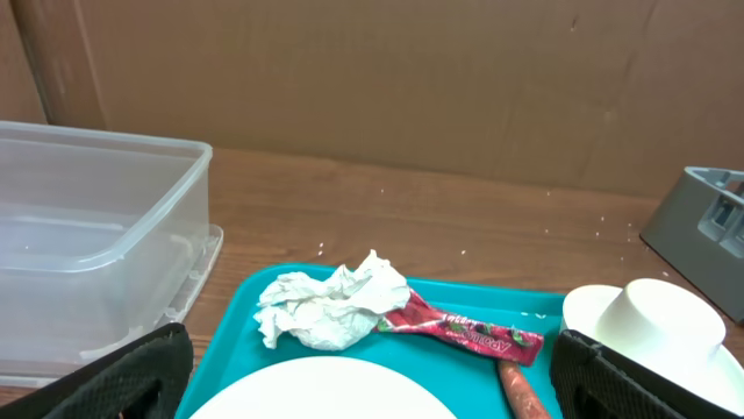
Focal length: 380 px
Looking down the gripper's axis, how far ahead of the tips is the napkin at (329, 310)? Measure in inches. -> 5.7 in
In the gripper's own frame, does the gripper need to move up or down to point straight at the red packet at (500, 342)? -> Down
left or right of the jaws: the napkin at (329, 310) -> Left
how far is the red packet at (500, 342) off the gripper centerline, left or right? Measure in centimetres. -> Right 9.6 cm
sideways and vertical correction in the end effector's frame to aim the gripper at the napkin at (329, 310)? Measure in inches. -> Left 1.2 in, down 4.5 in
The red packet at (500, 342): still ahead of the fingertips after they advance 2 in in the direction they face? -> Yes
